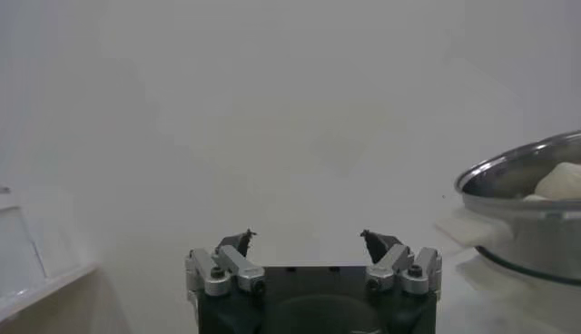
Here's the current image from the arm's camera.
point x=527, y=240 depth (from camera) (millimeters): 254
front-most of point x=462, y=303, point x=106, y=248: point x=462, y=303
dist point x=363, y=142 to point x=329, y=185 (millimeters): 116
true distance point x=106, y=248 to point x=121, y=40 (millimeters): 434
point x=527, y=240–point x=300, y=54 distance (millimeters): 497
depth of point x=363, y=142 (millimeters): 632
point x=121, y=40 z-depth (millimeters): 595
